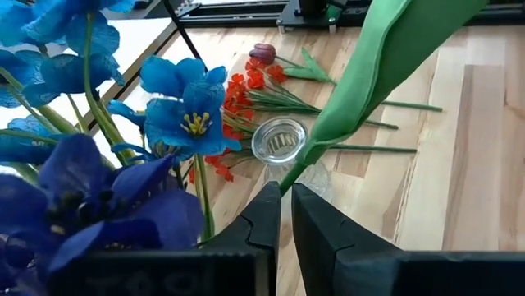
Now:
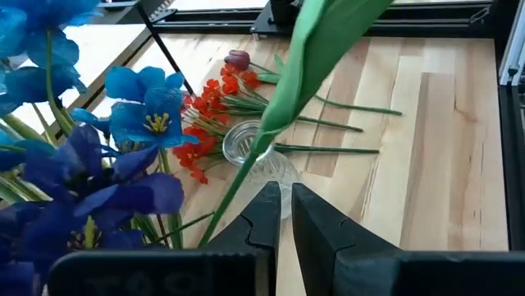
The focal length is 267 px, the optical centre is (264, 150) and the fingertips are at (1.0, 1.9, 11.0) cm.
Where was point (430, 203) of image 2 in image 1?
[476, 207]
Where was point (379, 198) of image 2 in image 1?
[417, 200]
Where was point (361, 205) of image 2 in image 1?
[397, 207]
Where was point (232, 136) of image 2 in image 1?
[262, 133]
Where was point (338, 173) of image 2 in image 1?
[371, 174]
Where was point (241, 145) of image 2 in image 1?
[271, 143]
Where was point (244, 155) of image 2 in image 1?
[273, 154]
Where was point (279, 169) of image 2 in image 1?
[310, 169]
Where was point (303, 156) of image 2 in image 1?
[333, 155]
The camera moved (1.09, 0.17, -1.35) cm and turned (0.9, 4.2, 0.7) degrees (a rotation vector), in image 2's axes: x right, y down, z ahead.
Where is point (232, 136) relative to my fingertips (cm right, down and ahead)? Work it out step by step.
Match in image 1: (262, 133)
Lens distortion: small
With the camera's turn undone = (262, 133) rotated by (-0.9, -4.2, -0.7) degrees = (242, 137)
Shift in x = 242 − 232 = 10 px
Pixels from centre = 242 − 264 = -22 px
Depth = (focal length × move right − pixels from centre × move ahead) ÷ shift = (267 × 1.09 − (-22) × (-1.35)) ÷ 10 = (291.03 − 29.7) ÷ 10 = 261.33 ÷ 10 = 26.1 cm
Right of the camera = (x − centre x) × depth ÷ focal length = (232 − 264) × 26.1 ÷ 267 = -3.1 cm
Down from the camera = (y − centre y) × depth ÷ focal length = (136 − 150) × 26.1 ÷ 267 = -1.4 cm
Offset = (right, down, depth) − fingertips = (-3.1, -1.4, 26.1) − (1.0, 1.9, 11.0) = (-4.1, -3.3, 15.1) cm
Would closing now pinch that exact spot? no
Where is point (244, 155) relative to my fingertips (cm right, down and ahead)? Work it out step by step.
Match in image 1: (273, 154)
Lens distortion: small, but there's too little parallax to triangulate reliably
Depth by eye ≈ 24.4 cm
Right of the camera = (x − centre x) × depth ÷ focal length = (244 − 264) × 24.4 ÷ 267 = -1.8 cm
Down from the camera = (y − centre y) × depth ÷ focal length = (155 − 150) × 24.4 ÷ 267 = 0.5 cm
Offset = (right, down, depth) − fingertips = (-1.8, 0.5, 24.4) − (1.0, 1.9, 11.0) = (-2.8, -1.4, 13.4) cm
Would closing now pinch that exact spot? no
